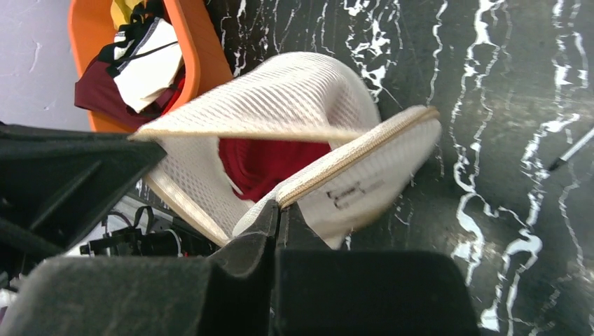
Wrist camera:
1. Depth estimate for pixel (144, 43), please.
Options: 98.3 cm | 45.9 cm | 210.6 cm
45.9 cm
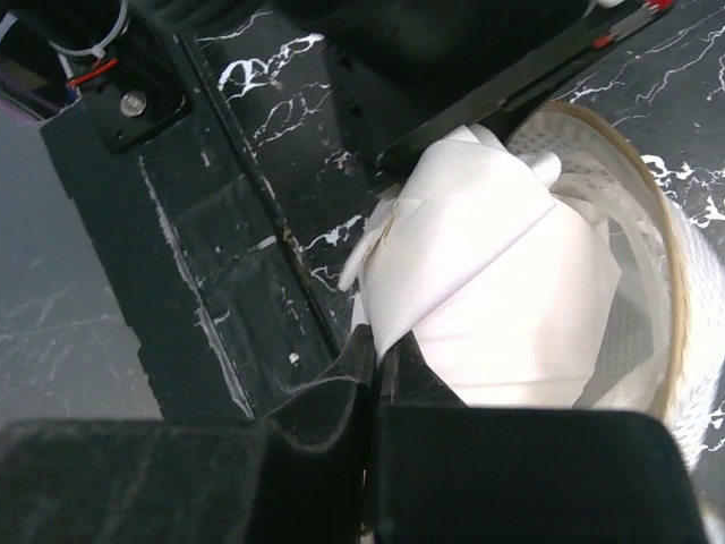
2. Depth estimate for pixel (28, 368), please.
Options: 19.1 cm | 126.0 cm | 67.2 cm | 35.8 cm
35.8 cm
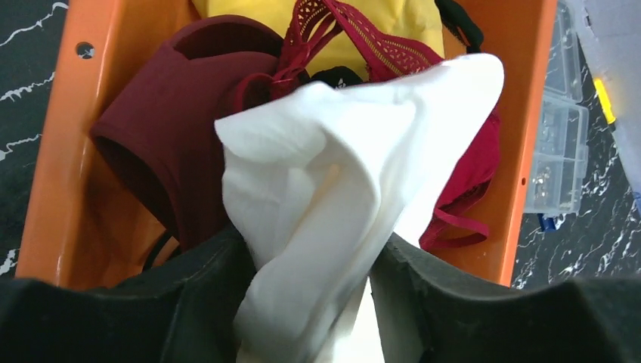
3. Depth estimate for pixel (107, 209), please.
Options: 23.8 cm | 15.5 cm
15.5 cm
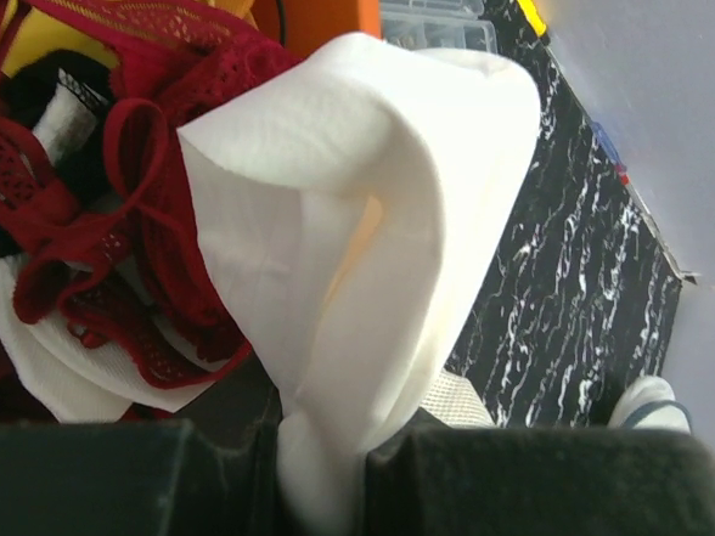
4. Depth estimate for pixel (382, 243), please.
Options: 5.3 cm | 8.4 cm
8.4 cm
